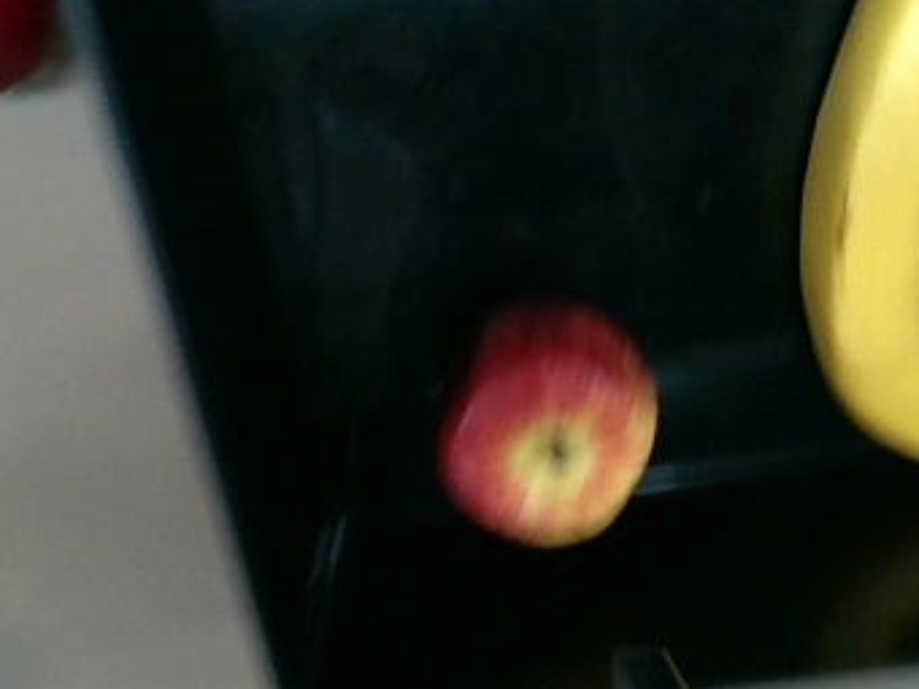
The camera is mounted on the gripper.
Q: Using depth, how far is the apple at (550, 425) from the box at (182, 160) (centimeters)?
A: 13.4
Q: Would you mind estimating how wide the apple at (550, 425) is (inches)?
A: 2.5
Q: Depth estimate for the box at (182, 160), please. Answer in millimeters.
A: 287
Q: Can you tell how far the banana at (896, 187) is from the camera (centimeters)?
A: 31.1
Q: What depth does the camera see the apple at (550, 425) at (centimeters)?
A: 31.7
